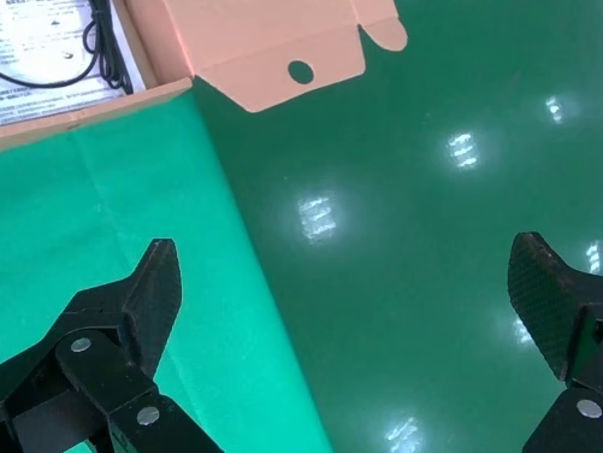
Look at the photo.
estimated depth of the printed leaflet at [27, 43]	38 cm.
the point at [240, 96] distance to camera	42 cm.
the point at [525, 165] depth estimate	75 cm.
distance from camera to the point at [532, 368]	72 cm.
measured depth of the point at [242, 42]	42 cm.
